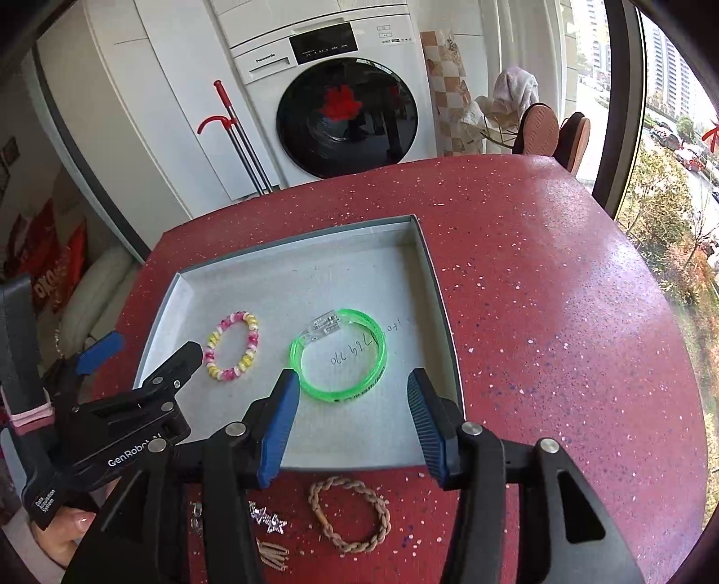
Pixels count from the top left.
Less than 40 cm from the camera: is that where the spot at pixel (304, 311) is?
1) No 2) Yes
2) Yes
Which is nearer in depth, the spot at pixel (337, 427) or the spot at pixel (348, 147)?
1) the spot at pixel (337, 427) 2) the spot at pixel (348, 147)
1) the spot at pixel (337, 427)
how far away is the spot at pixel (492, 420) from the camera in this shot
1) 27.4 cm 2) 46.5 cm 3) 16.1 cm 4) 9.5 cm
3) 16.1 cm
Which of the spot at pixel (299, 475) and the spot at pixel (542, 219) is at the front, depth-wise?
1) the spot at pixel (542, 219) 2) the spot at pixel (299, 475)
2) the spot at pixel (299, 475)
